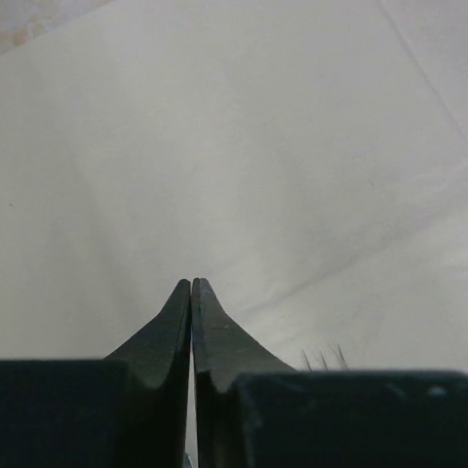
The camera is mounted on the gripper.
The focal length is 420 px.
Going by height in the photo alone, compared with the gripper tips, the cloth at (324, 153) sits higher.
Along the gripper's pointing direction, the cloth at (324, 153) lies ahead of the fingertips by 7.1 inches.
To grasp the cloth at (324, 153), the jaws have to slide right.
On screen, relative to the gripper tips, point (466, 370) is lower.
